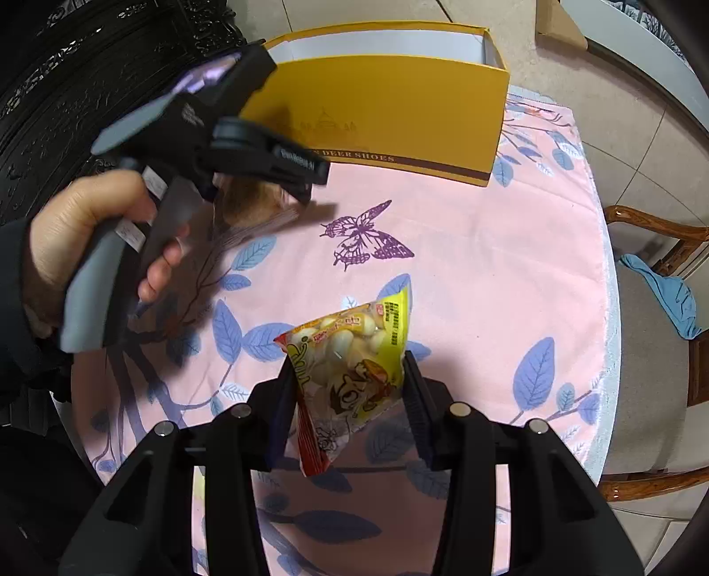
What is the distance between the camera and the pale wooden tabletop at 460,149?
Pale wooden tabletop not found.
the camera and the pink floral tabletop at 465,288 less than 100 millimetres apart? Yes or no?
No.
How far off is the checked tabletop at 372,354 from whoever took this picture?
No checked tabletop in this image.
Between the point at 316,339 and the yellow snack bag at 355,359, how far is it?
Roughly 18 millimetres.
